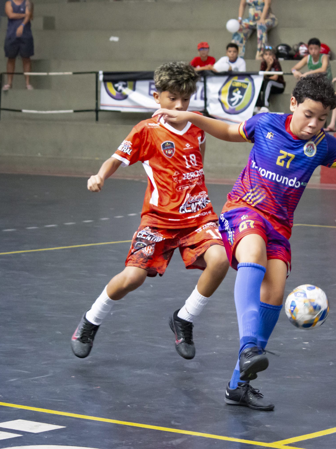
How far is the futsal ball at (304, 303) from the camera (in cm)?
485.2
